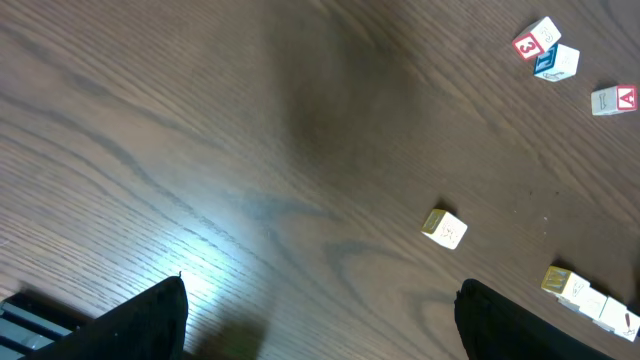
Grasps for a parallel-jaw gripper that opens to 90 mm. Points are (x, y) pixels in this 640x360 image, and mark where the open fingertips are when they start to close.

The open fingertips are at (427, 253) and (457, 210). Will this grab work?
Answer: Yes

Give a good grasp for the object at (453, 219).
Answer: [[425, 254], [451, 202]]

